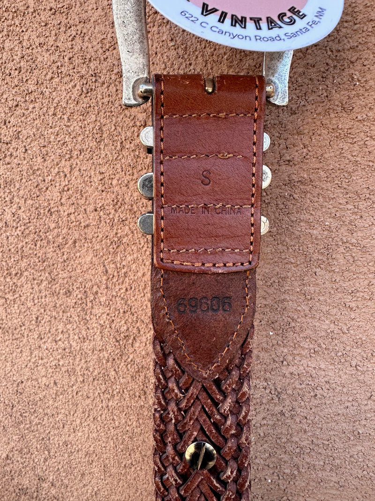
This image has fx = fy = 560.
Question: Before I do anything, I need to know how wide the brass rivet at (200, 456) is. Measure in centimetres. No need to be exact. Just the number.
Answer: 1

